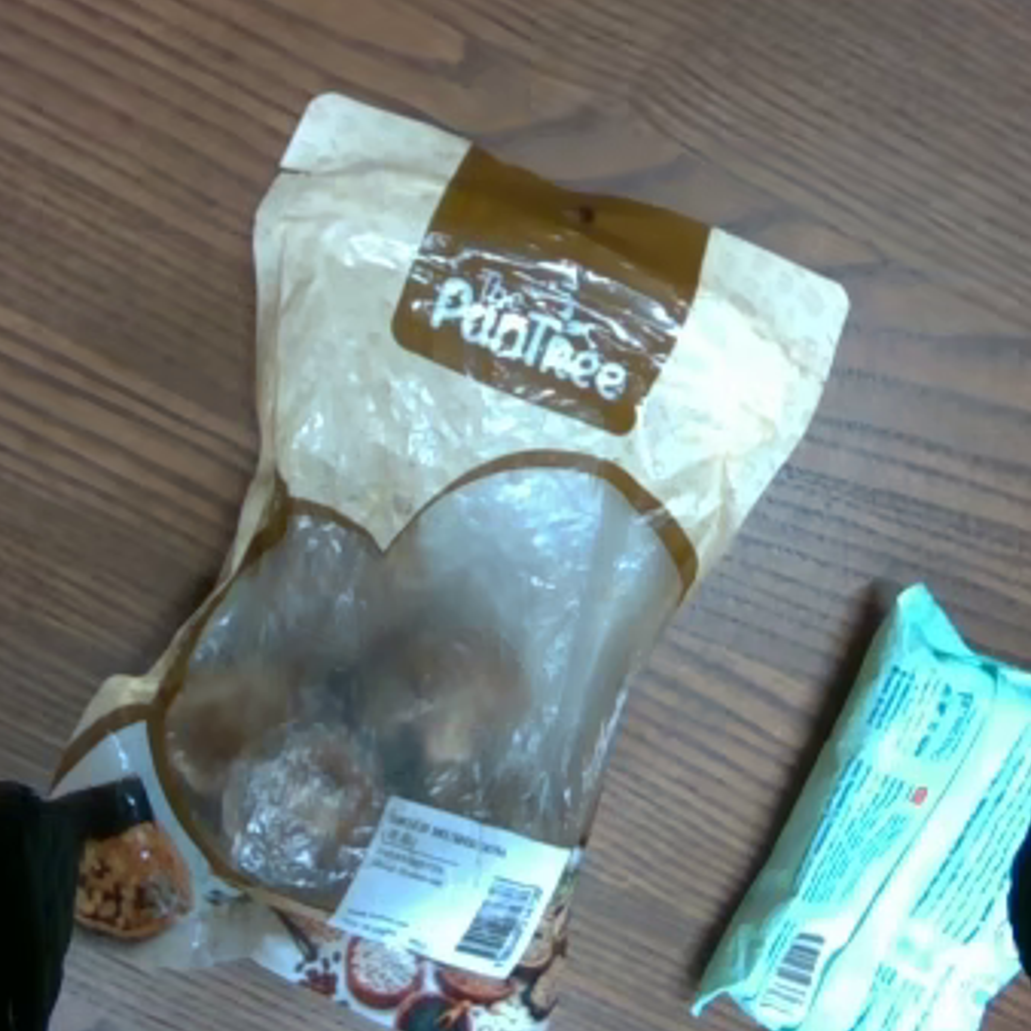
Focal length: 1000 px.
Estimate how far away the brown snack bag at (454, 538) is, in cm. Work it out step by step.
True size ~ 20.8 cm
Opposite edges: (296, 981), (577, 198)
Apparent size = sqrt((577 - 296)**2 + (981 - 198)**2) = 832 px
Depth = focal length * true size / apparent size = 1000 * 20.8 / 832 = 25.0 cm
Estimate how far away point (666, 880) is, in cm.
27.8
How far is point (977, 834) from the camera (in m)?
0.259
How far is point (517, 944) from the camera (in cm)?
24.4
